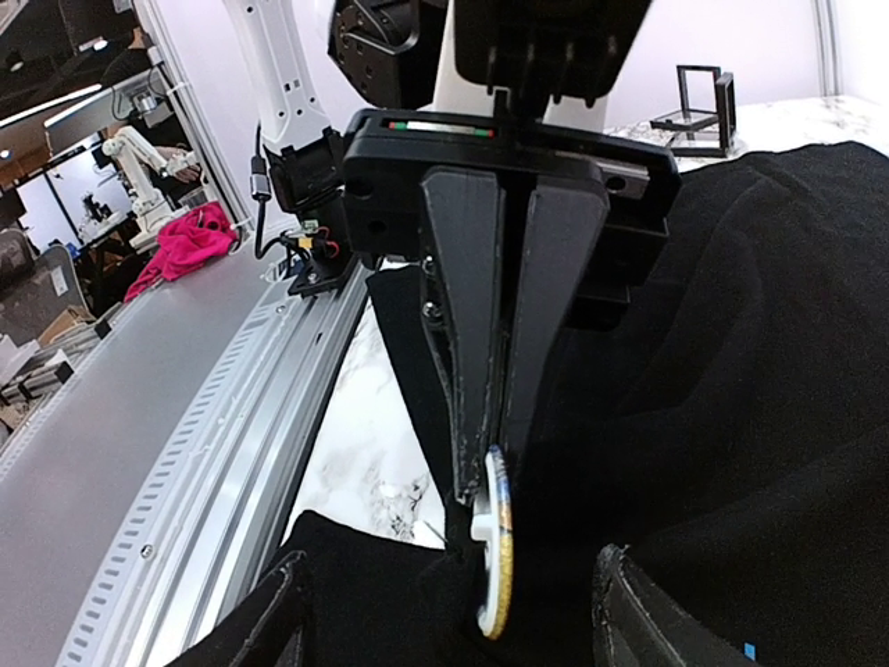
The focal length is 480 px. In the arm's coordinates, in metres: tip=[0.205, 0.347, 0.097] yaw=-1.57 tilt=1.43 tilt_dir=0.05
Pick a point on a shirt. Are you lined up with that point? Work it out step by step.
Shirt: at (723, 320)
Spot straight below the gripper: (518, 659)
Gap right in the image ≈ 0.131 m
Gap up in the image ≈ 0.137 m
Image right, in the arm's axes = (cos(yaw), sin(yaw)) = (cos(-1.57), sin(-1.57)) = (0.001, -1.000)
Image up, in the arm's axes = (-sin(yaw), cos(yaw)) = (1.000, 0.001)
Move = gap right × image right + gap up × image up = 0.131 × (0.001, -1.000) + 0.137 × (1.000, 0.001) = (0.137, -0.131) m
Goal = tip + move = (0.205, 0.347) + (0.137, -0.131) = (0.342, 0.216) m
Length of the move = √(0.137² + (-0.131)²) = 0.190 m
Lined up (within 0.02 m)? 0.190 ≥ 0.02, so no
